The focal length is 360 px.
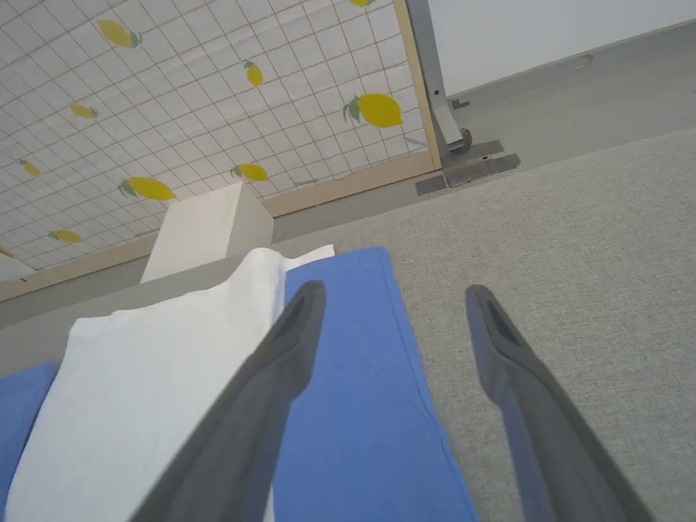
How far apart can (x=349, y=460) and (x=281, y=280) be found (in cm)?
16.3

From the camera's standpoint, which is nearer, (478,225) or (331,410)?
(331,410)

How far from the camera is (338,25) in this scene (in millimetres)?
622

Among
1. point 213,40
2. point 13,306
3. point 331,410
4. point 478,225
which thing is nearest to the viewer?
point 331,410

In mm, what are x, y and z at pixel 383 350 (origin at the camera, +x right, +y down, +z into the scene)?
(26, 65, 257)

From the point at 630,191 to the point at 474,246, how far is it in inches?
5.14

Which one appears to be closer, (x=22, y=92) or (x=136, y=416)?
(x=136, y=416)

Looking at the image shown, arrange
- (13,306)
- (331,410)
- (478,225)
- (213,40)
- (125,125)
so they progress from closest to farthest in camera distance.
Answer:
(331,410) < (478,225) < (213,40) < (125,125) < (13,306)

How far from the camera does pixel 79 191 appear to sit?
0.924m

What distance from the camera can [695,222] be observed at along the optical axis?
22.5cm

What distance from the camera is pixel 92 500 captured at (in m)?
0.279

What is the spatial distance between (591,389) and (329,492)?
6.53 inches

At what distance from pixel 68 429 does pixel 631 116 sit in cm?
106.5

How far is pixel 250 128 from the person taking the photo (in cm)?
78.6

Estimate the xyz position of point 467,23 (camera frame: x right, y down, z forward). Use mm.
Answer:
(272, -539, 773)

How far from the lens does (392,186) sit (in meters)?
0.894

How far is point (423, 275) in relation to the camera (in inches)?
11.34

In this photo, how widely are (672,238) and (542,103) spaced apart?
780mm

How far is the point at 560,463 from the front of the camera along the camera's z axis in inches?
2.28

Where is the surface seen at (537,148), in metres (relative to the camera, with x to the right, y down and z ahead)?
(0.433, -0.256, 0.771)

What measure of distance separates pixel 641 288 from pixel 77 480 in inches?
17.43

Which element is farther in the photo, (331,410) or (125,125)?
(125,125)

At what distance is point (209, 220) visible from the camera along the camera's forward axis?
863 millimetres
